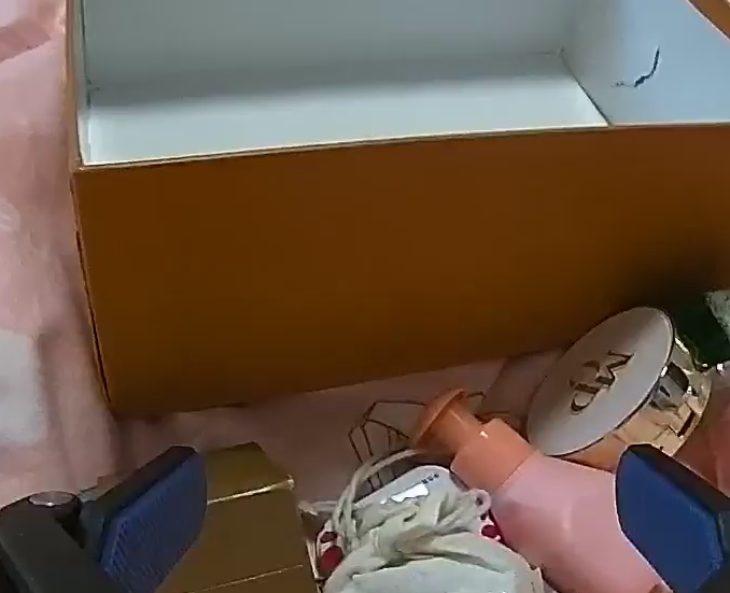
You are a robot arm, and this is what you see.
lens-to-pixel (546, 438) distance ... 29.7 cm
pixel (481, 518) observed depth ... 26.8 cm
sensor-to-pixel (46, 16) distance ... 42.6 cm
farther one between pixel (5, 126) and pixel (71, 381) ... pixel (5, 126)
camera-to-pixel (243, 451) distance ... 25.9 cm
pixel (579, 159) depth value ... 24.6 cm
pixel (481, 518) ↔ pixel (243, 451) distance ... 8.4 cm
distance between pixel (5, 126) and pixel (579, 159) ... 23.8 cm
